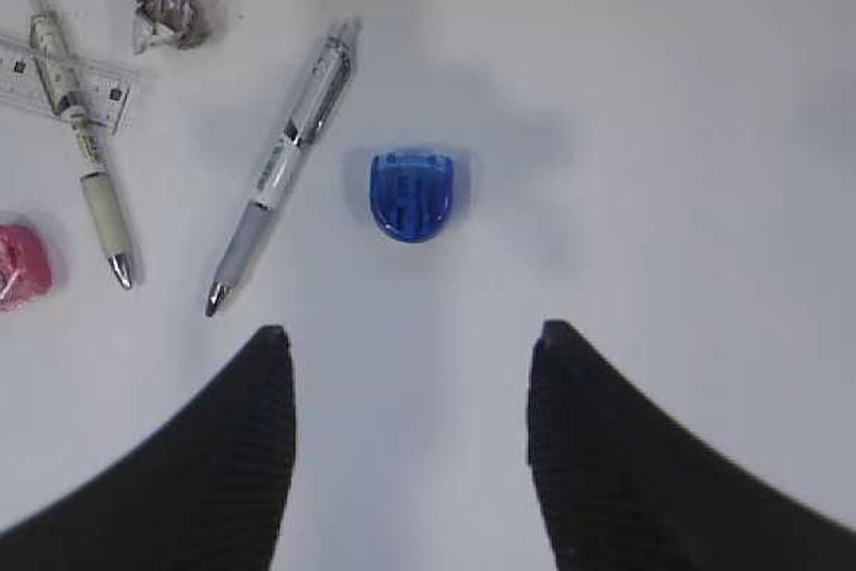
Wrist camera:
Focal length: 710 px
range to the pink sharpener near (0, 258): 32.6 centimeters
the grey-barrelled pen near (331, 72) side relative to gripper (left/right): left
approach-axis distance from the jaw tips to the grey-barrelled pen near (331, 72): 22.5 centimeters
the blue sharpener near (412, 181) lateral offset from jaws: right by 0.6 centimeters
end effector approach offset of the blue sharpener near (412, 181): 18.8 centimeters
